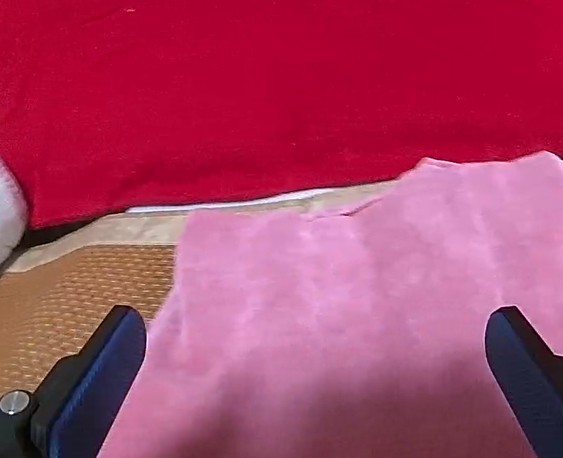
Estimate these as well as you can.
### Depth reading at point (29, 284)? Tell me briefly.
About 40.1 cm from the camera.

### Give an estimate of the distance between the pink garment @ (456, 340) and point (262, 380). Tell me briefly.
Close to 9.4 cm.

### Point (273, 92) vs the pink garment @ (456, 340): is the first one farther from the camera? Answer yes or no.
yes

